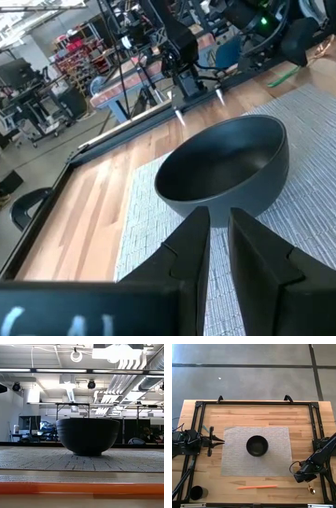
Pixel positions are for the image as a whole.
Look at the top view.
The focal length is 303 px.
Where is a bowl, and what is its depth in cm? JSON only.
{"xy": [223, 173], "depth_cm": 38.4}
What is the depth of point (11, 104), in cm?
420.9
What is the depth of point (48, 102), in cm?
444.2
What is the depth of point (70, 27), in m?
4.47
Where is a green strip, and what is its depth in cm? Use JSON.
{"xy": [281, 80], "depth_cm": 61.2}
